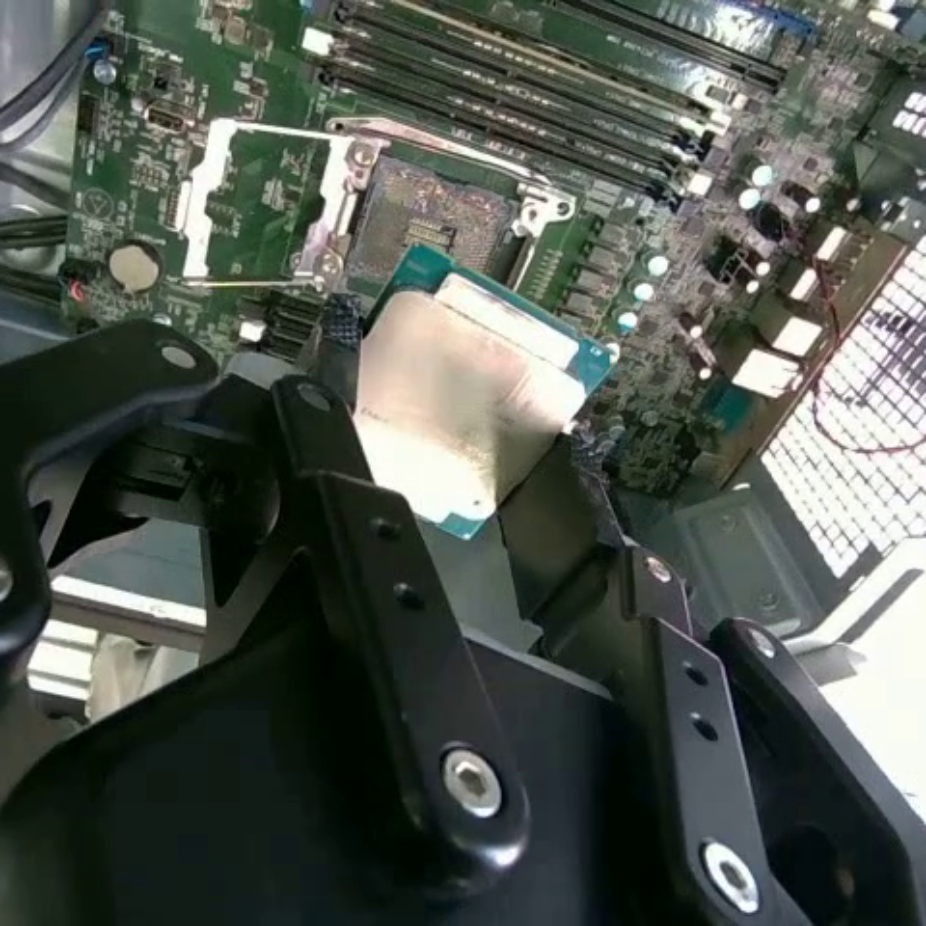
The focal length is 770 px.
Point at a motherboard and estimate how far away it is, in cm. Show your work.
Position in the image: (627, 159)
Edges: (105, 54), (799, 266)
Span in the image = sqrt((799 - 105)^2 + (266 - 54)^2) = 726 px
Physical span ≈ 28.1 cm
Distance from the camera = focal length * physical span / span in the image = 770 * 28.1 / 726 = 29.8 cm
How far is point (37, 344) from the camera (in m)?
0.329
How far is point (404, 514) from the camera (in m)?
0.091
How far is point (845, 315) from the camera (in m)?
0.297
